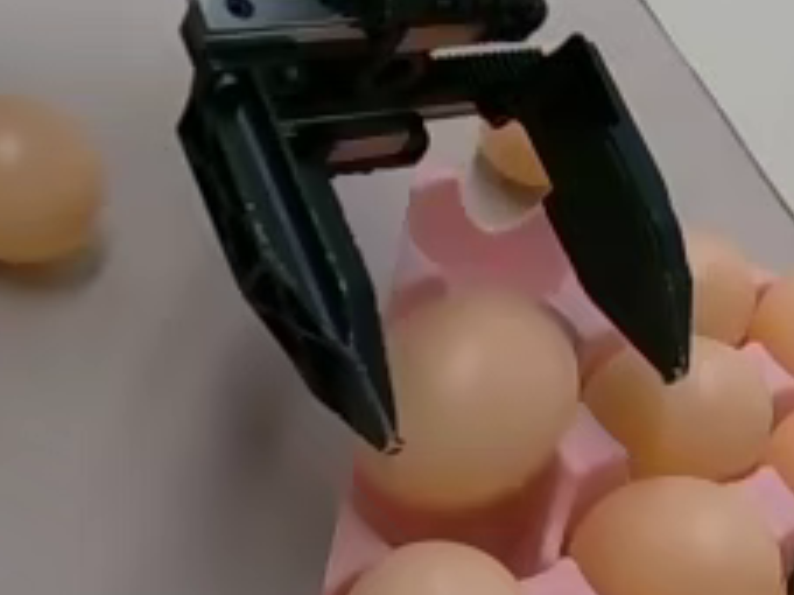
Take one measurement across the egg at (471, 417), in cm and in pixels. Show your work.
Actual size ≈ 5.0 cm
Endpoints: (448, 513), (503, 292)
Size in the image = sqrt((503 - 448)^2 + (513 - 292)^2) = 228 px
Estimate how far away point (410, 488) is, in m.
0.278
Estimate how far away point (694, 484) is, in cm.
28.4
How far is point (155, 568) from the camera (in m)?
0.299
